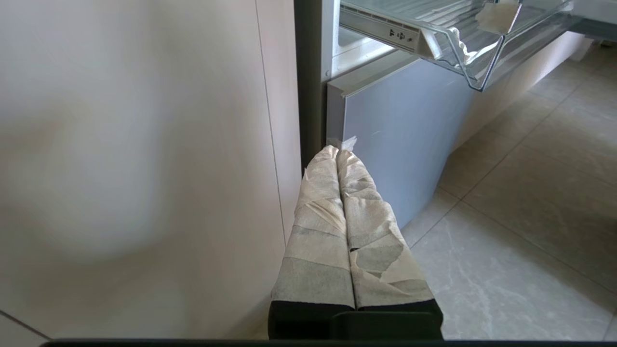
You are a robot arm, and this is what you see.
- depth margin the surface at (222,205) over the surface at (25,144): 26.1 cm
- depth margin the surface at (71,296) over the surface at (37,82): 16.4 cm
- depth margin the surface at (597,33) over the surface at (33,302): 22.0 cm
